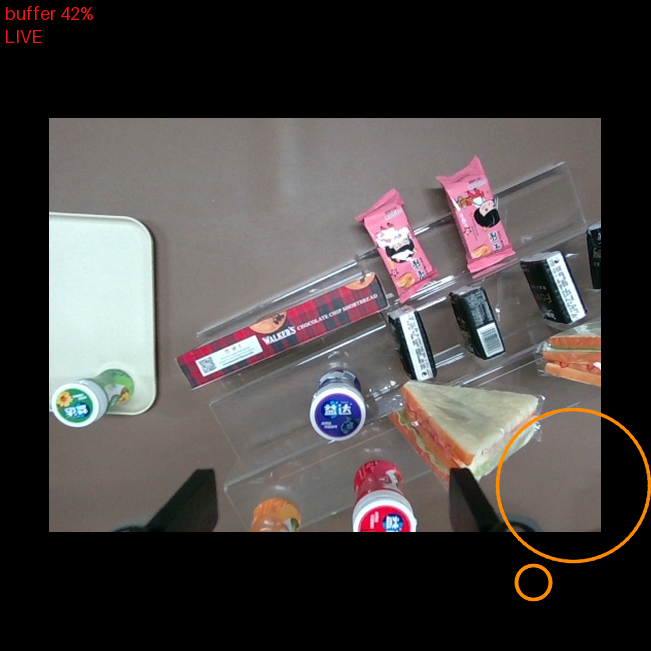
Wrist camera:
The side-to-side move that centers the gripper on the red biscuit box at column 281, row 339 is 7.9 cm to the left.
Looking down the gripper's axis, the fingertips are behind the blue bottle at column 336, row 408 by 22.4 cm.
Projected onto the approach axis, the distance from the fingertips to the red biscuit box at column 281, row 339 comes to 28.1 cm.
